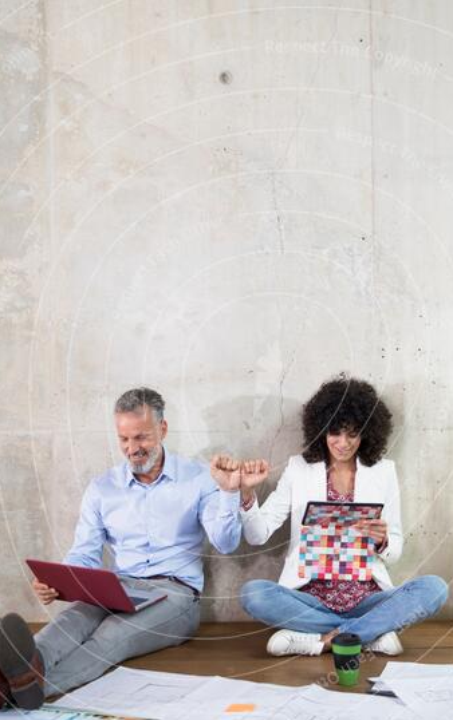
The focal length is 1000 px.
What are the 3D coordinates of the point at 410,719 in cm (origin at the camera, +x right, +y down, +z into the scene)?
(46, 91, 246)

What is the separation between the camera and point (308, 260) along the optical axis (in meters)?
3.83

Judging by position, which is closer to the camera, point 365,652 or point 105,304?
point 365,652

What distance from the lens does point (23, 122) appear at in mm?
3866

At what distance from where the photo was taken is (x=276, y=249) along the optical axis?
3829mm

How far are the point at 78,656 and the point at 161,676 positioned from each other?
0.84 feet

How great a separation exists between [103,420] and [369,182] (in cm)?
136

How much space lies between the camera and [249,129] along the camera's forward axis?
3.84 metres

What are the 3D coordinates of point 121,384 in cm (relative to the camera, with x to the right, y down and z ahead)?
(-40, 10, 384)

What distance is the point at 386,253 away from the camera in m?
3.82

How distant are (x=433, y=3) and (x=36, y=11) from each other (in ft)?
4.88

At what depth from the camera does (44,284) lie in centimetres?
385

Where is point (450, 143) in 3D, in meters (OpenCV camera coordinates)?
(0.85, -0.82, 3.81)

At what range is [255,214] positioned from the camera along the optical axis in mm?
3836

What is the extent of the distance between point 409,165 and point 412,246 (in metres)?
0.31

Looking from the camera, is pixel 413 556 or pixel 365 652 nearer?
pixel 365 652

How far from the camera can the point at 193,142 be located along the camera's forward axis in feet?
12.6

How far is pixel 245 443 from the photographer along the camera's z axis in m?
3.85

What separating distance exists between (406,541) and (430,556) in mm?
108

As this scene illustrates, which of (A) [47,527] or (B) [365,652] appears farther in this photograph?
(A) [47,527]

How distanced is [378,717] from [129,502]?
4.34 feet
